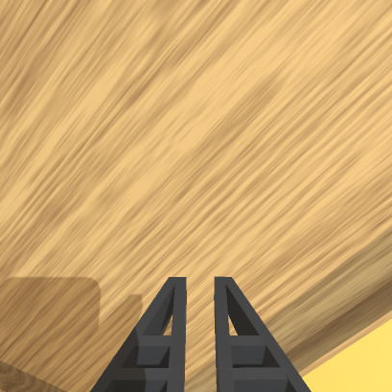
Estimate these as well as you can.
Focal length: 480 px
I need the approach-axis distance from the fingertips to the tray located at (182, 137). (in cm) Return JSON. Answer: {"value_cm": 4.2}
